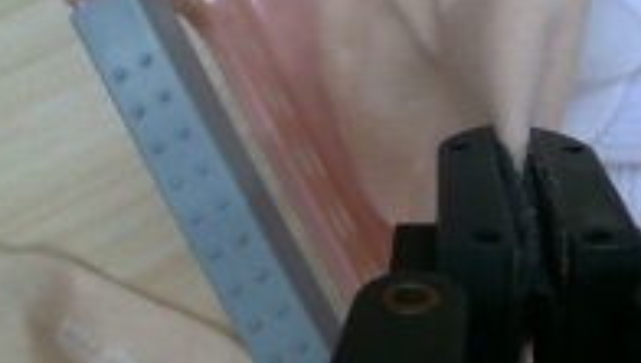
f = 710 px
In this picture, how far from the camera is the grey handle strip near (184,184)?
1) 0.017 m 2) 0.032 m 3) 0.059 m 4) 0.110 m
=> 4
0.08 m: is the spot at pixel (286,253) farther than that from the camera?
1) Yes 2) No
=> 1
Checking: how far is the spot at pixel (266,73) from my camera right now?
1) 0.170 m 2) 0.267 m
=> 1
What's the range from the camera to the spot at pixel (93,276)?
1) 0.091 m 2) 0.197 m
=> 2
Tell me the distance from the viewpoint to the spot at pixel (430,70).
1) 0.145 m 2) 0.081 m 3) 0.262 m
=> 1
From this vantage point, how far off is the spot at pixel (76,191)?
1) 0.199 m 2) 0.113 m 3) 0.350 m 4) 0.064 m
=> 1
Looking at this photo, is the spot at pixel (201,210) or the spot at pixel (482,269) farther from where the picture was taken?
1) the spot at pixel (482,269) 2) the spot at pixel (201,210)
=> 2
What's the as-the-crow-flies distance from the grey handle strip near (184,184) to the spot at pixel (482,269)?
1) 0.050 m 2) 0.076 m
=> 1
